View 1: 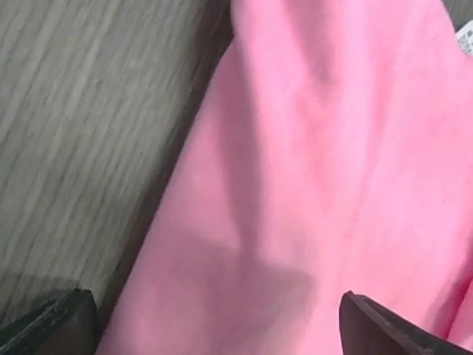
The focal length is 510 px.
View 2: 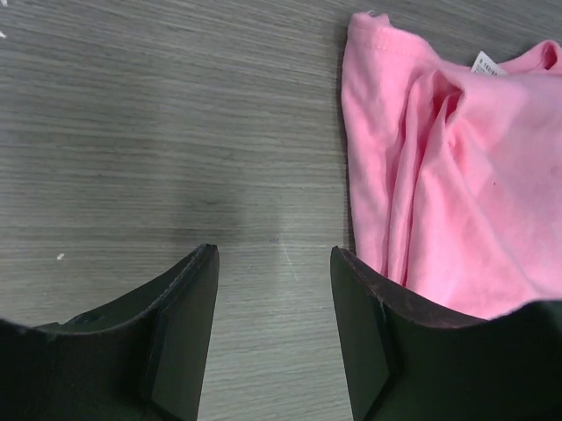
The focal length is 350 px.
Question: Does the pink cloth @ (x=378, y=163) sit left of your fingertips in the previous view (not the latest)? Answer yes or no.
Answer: no

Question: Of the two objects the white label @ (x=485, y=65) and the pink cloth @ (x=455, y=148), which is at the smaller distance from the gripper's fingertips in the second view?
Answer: the pink cloth

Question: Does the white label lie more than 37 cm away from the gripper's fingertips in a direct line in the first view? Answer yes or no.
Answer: no

